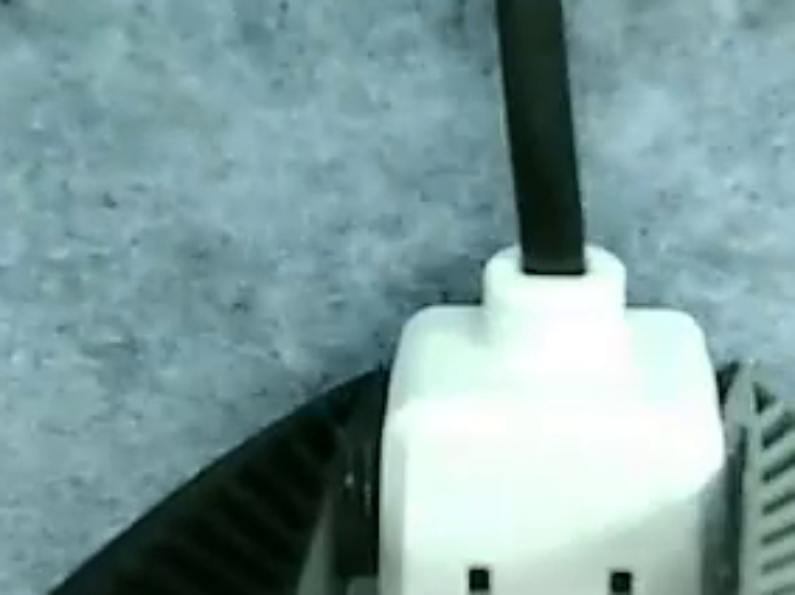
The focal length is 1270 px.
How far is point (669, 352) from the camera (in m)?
0.113
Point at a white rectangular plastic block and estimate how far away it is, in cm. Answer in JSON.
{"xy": [554, 439], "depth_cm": 10.7}
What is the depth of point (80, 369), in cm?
13.4
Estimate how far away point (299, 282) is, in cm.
12.8
